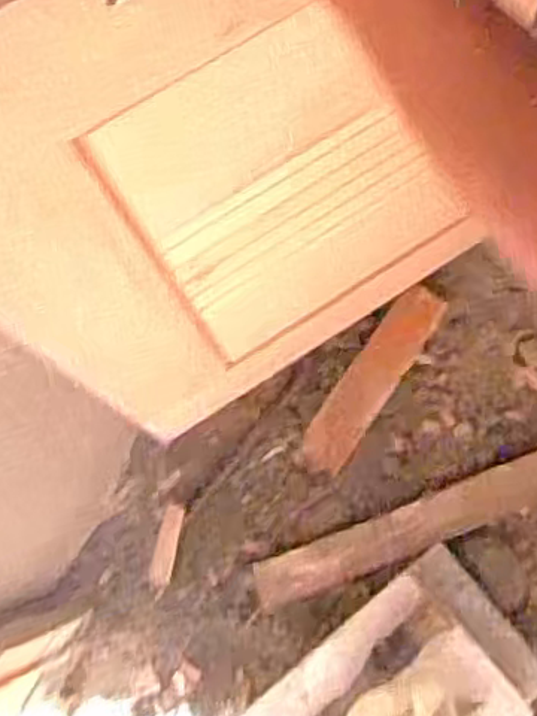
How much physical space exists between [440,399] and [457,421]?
3.6 cm

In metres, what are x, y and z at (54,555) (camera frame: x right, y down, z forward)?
(-0.250, 0.225, 1.106)

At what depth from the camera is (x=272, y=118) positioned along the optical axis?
646mm

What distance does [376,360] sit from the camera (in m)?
1.228

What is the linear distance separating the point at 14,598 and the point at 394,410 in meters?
0.517

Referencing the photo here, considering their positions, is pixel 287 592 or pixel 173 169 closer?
pixel 173 169

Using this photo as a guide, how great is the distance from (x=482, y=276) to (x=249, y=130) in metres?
0.646

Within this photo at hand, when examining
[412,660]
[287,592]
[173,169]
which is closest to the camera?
[173,169]

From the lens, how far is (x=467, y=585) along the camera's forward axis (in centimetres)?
112.2

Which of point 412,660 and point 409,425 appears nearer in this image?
point 412,660

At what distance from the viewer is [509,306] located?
4.000 ft

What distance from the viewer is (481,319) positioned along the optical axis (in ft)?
3.995

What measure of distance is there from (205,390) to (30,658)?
0.327 m

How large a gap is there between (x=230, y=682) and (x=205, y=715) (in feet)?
0.214

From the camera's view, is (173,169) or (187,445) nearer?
(173,169)

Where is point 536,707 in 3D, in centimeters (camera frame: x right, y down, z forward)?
(31.2, 39.9, 109.8)

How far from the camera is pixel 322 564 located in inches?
45.45

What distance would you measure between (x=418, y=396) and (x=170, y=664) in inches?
18.06

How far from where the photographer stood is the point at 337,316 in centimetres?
108.5

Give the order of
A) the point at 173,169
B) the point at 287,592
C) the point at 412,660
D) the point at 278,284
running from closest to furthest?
the point at 173,169, the point at 278,284, the point at 412,660, the point at 287,592

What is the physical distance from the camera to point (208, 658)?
1176mm

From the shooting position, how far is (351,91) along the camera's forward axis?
648 millimetres

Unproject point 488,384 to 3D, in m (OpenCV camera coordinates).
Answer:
(0.296, 0.031, 1.216)
